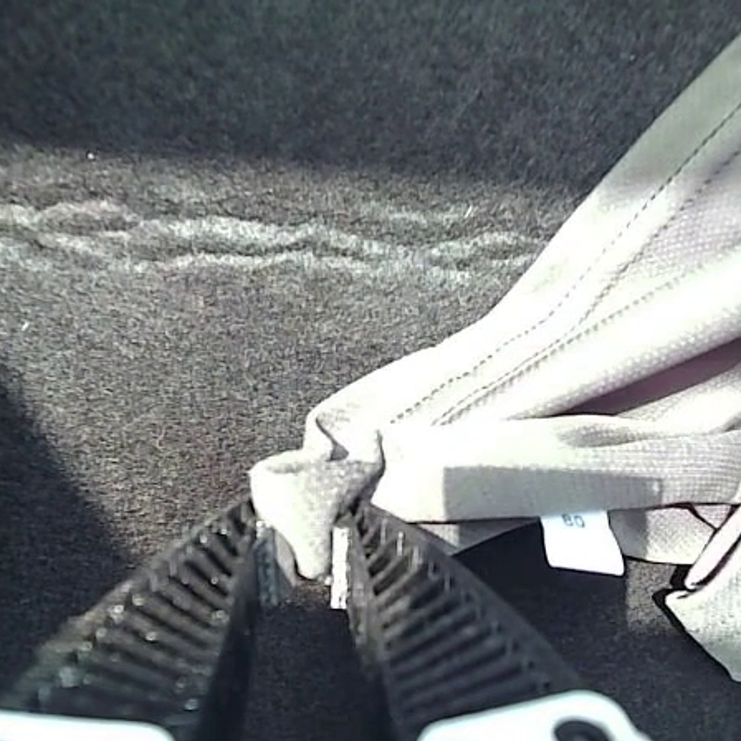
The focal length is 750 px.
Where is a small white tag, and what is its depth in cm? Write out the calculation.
Pixel: (584, 543)
Edge pixels: (579, 512), (584, 570)
Size in the image = √((584 - 579)² + (570 - 512)²) = 58 px
True size ≈ 1.2 cm
Distance = focal length × true size / size in the image = 750 × 1.2 / 58 = 15.5 cm
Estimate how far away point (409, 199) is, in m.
0.16
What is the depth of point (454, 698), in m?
0.08
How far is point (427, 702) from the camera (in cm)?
8.3
